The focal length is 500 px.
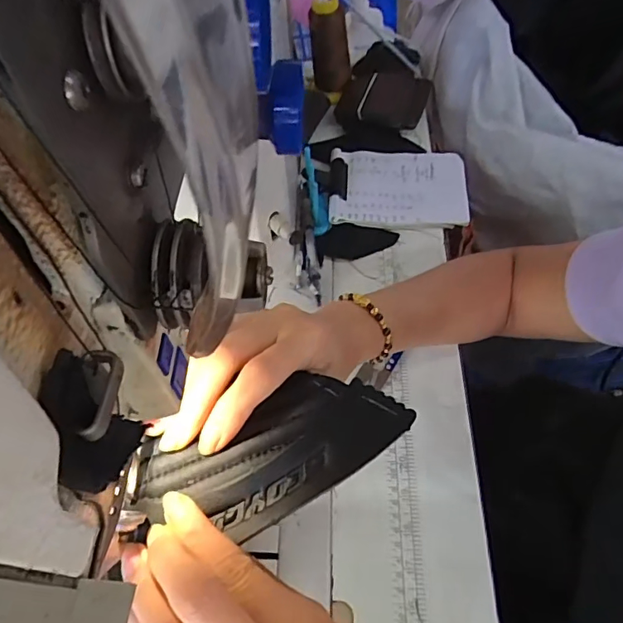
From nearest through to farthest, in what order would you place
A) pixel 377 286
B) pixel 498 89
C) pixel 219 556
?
pixel 219 556, pixel 377 286, pixel 498 89

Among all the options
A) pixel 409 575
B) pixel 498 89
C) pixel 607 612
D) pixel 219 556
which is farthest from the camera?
pixel 498 89

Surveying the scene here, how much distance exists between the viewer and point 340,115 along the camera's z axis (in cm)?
59.1

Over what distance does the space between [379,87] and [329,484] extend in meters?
0.531

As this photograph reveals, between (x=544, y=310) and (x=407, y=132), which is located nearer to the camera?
(x=544, y=310)

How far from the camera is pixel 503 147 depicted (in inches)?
21.14

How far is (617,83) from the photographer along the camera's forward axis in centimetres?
50.5

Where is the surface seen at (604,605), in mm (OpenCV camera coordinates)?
(183, 184, 313)

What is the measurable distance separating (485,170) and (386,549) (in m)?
0.409

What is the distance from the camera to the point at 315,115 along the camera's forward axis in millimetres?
634

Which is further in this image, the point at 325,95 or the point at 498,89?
the point at 325,95

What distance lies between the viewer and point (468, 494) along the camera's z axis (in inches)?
15.08

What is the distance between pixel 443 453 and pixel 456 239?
0.223m

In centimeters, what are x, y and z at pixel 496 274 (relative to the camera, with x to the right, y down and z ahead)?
(15.2, -3.0, 40.9)

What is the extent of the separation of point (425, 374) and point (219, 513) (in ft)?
0.867

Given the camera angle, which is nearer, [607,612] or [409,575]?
[607,612]

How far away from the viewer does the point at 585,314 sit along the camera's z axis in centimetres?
33.6

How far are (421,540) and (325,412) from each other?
200 mm

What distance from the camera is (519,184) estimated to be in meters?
0.542

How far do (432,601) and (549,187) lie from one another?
0.401 metres

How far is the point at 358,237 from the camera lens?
52.0 centimetres

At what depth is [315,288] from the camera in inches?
18.99

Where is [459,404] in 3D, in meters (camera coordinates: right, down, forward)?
(0.123, 0.078, 0.416)
